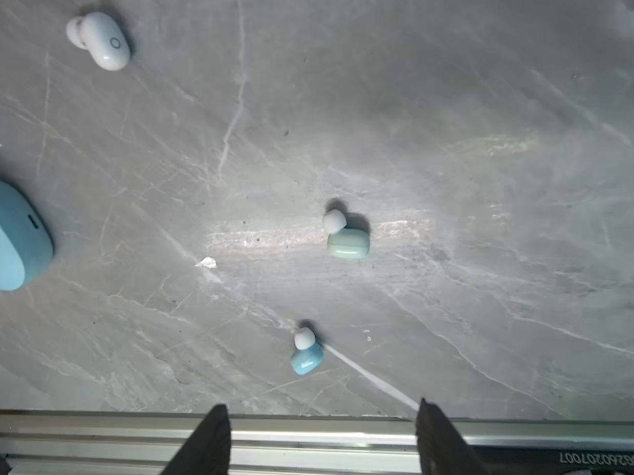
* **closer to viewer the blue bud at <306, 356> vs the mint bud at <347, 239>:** mint bud
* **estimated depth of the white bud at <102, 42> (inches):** 5.8
